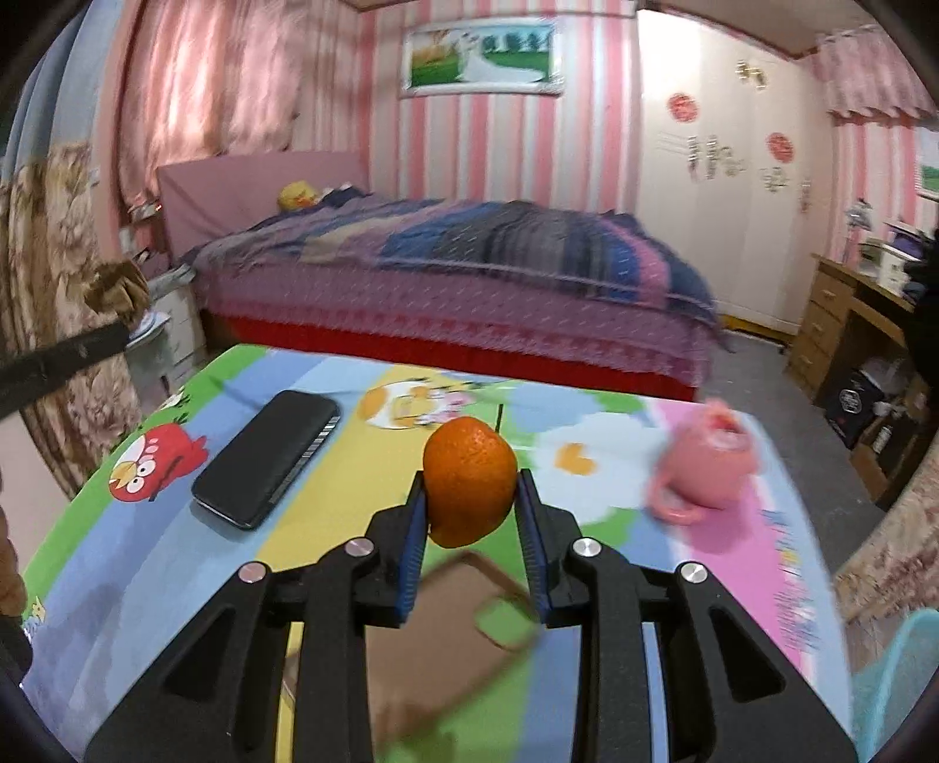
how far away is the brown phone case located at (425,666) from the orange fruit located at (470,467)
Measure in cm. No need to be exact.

approximately 13cm

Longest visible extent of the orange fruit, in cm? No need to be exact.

approximately 4cm

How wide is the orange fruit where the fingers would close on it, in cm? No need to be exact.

approximately 3cm

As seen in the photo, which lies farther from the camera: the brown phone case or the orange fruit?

the brown phone case

